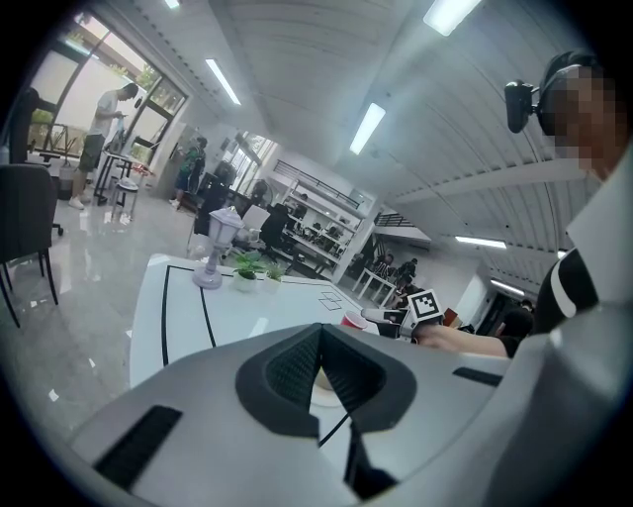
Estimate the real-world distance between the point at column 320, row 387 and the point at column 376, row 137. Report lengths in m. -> 3.01 m
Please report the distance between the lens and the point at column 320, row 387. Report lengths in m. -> 0.21 m
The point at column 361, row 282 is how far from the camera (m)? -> 4.22 m
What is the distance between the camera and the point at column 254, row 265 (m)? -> 0.37 m
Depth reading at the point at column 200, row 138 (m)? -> 2.51 m
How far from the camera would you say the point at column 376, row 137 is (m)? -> 2.05 m
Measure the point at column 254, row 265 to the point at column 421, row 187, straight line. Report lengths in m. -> 3.53 m
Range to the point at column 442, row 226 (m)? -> 3.27 m
